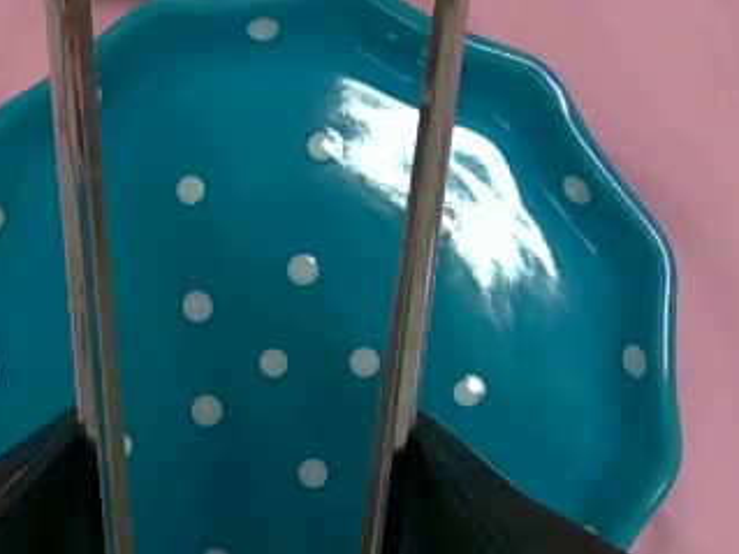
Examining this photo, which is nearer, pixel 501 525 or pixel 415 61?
pixel 501 525

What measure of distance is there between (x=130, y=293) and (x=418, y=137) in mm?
86

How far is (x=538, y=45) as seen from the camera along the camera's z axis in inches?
9.44

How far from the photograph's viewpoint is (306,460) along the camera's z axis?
0.240 metres

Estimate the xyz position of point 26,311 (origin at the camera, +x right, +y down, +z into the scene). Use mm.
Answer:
(-93, 9, 240)

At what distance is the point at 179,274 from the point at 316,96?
5.9 cm

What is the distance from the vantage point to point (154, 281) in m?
0.240

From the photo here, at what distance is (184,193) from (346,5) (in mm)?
63

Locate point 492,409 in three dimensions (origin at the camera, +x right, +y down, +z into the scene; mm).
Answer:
(31, 34, 237)

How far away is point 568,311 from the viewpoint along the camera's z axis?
23.4 centimetres

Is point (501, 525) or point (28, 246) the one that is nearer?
point (501, 525)

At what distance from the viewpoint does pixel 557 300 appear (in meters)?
0.234

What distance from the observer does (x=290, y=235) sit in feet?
0.785

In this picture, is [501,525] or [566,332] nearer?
[501,525]

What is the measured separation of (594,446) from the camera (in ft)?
0.765

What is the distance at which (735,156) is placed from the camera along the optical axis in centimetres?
24.0

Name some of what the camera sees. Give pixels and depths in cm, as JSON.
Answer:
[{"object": "empty blue dotted plate", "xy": [520, 409], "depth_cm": 23.6}]

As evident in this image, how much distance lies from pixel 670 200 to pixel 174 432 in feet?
0.469
